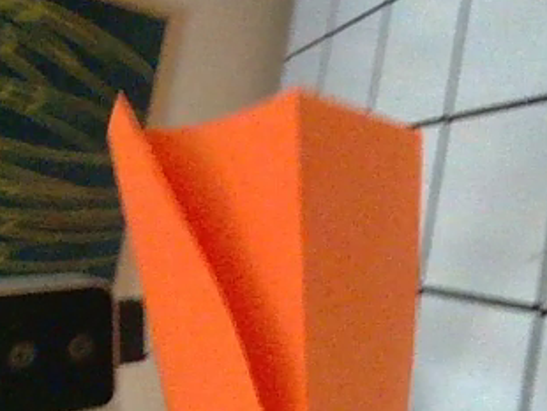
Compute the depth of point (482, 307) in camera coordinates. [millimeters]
341 mm
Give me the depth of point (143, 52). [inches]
28.4 in
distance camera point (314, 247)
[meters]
0.135 m
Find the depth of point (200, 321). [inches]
6.1 in
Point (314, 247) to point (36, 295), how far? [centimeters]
11.5 cm
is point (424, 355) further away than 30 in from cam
no
